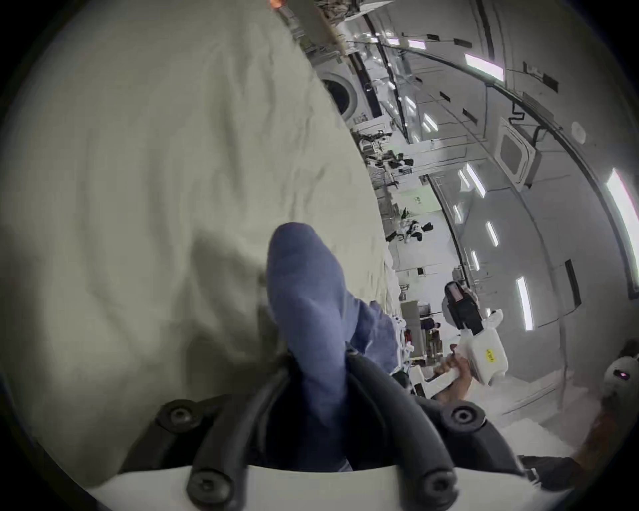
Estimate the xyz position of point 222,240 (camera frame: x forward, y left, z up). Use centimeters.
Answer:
(11.7, 6.5, 1.1)

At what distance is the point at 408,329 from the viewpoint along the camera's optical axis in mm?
3222

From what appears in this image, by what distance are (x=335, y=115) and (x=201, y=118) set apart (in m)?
0.656

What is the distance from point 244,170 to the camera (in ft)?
0.452

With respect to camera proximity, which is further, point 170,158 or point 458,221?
point 458,221

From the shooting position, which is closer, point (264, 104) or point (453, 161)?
point (264, 104)

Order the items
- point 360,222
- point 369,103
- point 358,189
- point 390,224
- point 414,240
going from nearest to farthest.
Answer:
point 360,222 → point 358,189 → point 369,103 → point 414,240 → point 390,224

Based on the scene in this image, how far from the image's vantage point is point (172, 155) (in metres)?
0.079

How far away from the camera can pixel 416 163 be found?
5897 mm

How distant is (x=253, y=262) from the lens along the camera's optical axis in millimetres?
141

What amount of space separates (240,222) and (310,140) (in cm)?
22.7

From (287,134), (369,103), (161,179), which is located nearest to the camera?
(161,179)

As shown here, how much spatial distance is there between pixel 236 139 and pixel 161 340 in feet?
0.504

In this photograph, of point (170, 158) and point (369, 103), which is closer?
point (170, 158)

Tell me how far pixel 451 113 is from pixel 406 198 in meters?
4.643

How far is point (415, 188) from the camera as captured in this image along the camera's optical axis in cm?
519.3

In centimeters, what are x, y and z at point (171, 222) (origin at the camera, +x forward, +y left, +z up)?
(8.3, 8.2, 1.9)

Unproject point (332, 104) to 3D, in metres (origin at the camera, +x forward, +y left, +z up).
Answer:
(0.616, -0.051, 0.623)

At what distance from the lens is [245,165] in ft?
0.456

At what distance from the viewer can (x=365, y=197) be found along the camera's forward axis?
0.724 metres

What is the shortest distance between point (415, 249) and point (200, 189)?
554.5 centimetres

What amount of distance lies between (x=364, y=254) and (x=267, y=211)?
1.208ft

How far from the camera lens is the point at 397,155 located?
4.358 metres
